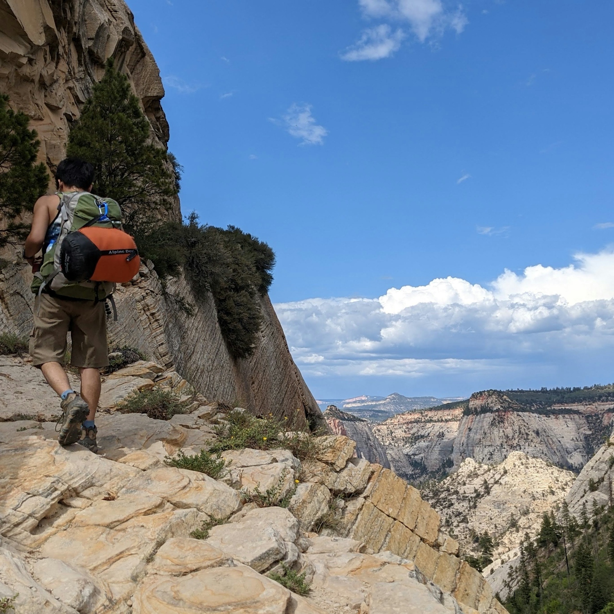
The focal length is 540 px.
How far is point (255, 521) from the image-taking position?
407 centimetres

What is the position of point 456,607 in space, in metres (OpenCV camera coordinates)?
(1.00, 2.01, 3.62)

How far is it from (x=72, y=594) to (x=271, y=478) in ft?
7.76

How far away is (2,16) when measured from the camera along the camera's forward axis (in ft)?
44.9

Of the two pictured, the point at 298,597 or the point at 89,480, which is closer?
the point at 298,597

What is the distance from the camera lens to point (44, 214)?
4.55m

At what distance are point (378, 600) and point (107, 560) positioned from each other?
1670 millimetres

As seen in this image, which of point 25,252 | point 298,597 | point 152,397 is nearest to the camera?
point 298,597

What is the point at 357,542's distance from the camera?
4.30 m

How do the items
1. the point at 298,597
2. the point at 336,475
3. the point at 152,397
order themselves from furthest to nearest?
the point at 152,397 > the point at 336,475 > the point at 298,597

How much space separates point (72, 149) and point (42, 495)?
12558 mm

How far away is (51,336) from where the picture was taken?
4668 millimetres

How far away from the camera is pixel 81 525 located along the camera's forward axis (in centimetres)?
371

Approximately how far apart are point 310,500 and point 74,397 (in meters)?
2.35

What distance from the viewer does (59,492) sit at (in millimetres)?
3863

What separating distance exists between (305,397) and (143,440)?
24017 millimetres

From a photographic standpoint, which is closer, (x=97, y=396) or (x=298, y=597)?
(x=298, y=597)

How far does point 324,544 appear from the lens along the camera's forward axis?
13.8 feet

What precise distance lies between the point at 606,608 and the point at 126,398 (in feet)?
175

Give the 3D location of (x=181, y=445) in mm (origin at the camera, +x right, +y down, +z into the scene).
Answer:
(-1320, 1451, 5664)

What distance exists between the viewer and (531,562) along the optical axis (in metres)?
67.6

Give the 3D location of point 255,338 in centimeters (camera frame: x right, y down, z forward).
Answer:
(-204, 126, 2138)
